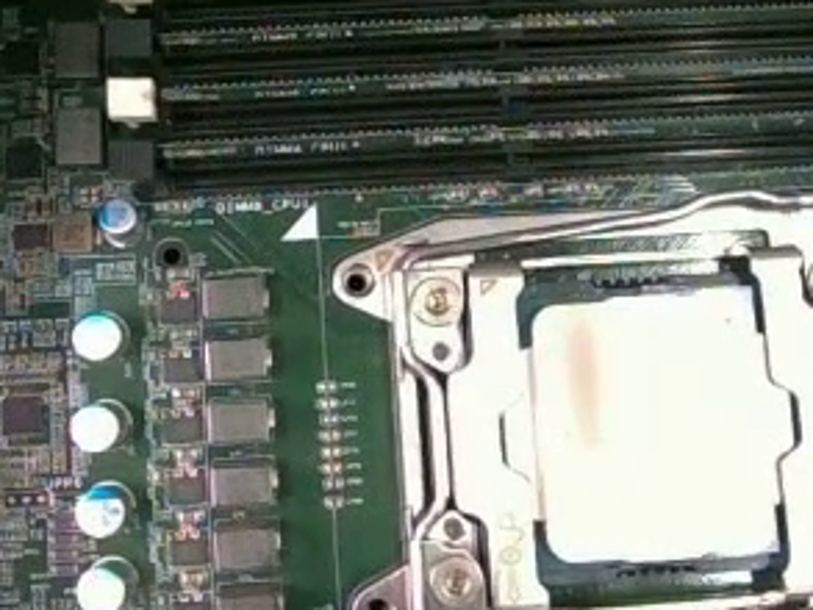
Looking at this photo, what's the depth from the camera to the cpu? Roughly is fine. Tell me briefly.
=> That's 182mm.
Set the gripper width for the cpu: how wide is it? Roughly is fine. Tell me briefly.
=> About 44mm.
